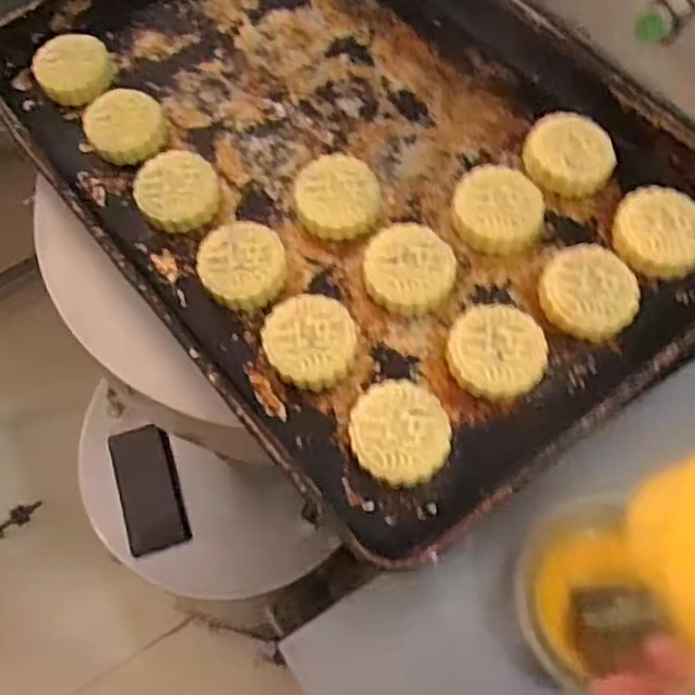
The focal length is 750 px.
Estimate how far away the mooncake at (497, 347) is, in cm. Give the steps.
Edge pixels: (445, 353), (549, 353)
True size ≈ 7.4 cm
Apparent size = 549 − 445 = 104 px
Depth = focal length × true size / apparent size = 750 × 7.4 / 104 = 53.4 cm
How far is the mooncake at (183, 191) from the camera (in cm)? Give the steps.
Edge pixels: (132, 191), (223, 191)
True size ≈ 7.5 cm
Apparent size = 223 − 132 = 91 px
Depth = focal length × true size / apparent size = 750 × 7.5 / 91 = 61.8 cm
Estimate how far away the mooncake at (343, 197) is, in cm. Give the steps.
Edge pixels: (292, 196), (382, 196)
True size ≈ 7.3 cm
Apparent size = 382 − 292 = 90 px
Depth = focal length × true size / apparent size = 750 × 7.3 / 90 = 60.8 cm
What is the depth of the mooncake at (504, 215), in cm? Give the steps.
Edge pixels: (451, 210), (545, 210)
True size ≈ 7.4 cm
Apparent size = 545 − 451 = 94 px
Depth = focal length × true size / apparent size = 750 × 7.4 / 94 = 59.0 cm
